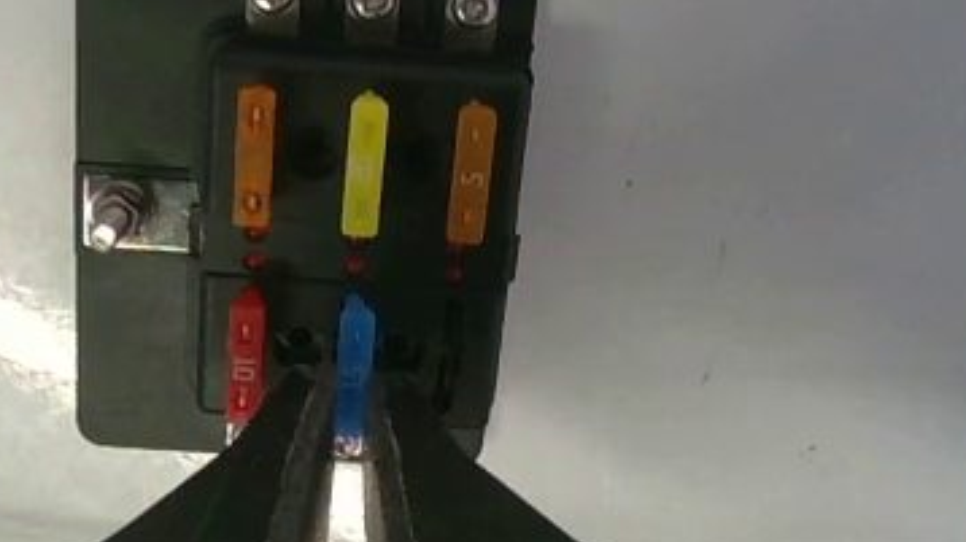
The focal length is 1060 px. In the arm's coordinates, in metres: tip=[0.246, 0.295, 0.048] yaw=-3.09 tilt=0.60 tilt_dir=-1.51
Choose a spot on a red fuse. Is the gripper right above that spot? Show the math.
Red fuse: pixel (246, 322)
Spot straight below the gripper: (328, 377)
Gap right in the image ≈ -0.012 m
Gap up in the image ≈ 0.008 m
Image right, in the arm's axes = (cos(yaw), sin(yaw)) = (cos(-3.09), sin(-3.09)) = (-0.999, -0.052)
Image up, in the arm's axes = (-sin(yaw), cos(yaw)) = (0.052, -0.999)
Move = gap right × image right + gap up × image up = -0.012 × (-0.999, -0.052) + 0.008 × (0.052, -0.999) = (0.012, -0.007) m
New position = tip + move = (0.246, 0.295) + (0.012, -0.007) = (0.258, 0.288) m
Length of the move = √(0.012² + (-0.007)²) = 0.014 m
Lined up (within 0.02 m)? 0.014 < 0.02, so yes
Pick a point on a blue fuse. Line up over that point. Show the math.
Blue fuse: pixel (354, 338)
Spot straight below the gripper: (328, 377)
Gap right in the image ≈ 0.003 m
Gap up in the image ≈ 0.006 m
Image right, in the arm's axes = (cos(yaw), sin(yaw)) = (cos(-3.09), sin(-3.09)) = (-0.999, -0.052)
Image up, in the arm's axes = (-sin(yaw), cos(yaw)) = (0.052, -0.999)
Move = gap right × image right + gap up × image up = 0.003 × (-0.999, -0.052) + 0.006 × (0.052, -0.999) = (-0.003, -0.006) m
New position = tip + move = (0.246, 0.295) + (-0.003, -0.006) = (0.243, 0.289) m
Length of the move = √((-0.003)² + (-0.006)²) = 0.007 m
Lined up already (within 0.02 m)? 0.007 < 0.02, so yes
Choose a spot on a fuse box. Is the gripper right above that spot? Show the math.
Fuse box: pixel (300, 119)
Spot straight below the gripper: (328, 377)
Gap right in the image ≈ -0.004 m
Gap up in the image ≈ 0.036 m
Image right, in the arm's axes = (cos(yaw), sin(yaw)) = (cos(-3.09), sin(-3.09)) = (-0.999, -0.052)
Image up, in the arm's axes = (-sin(yaw), cos(yaw)) = (0.052, -0.999)
Move = gap right × image right + gap up × image up = -0.004 × (-0.999, -0.052) + 0.036 × (0.052, -0.999) = (0.006, -0.036) m
New position = tip + move = (0.246, 0.295) + (0.006, -0.036) = (0.252, 0.259) m
Length of the move = √(0.006² + (-0.036)²) = 0.036 m
Lined up (within 0.02 m)? 0.036 ≥ 0.02, so no
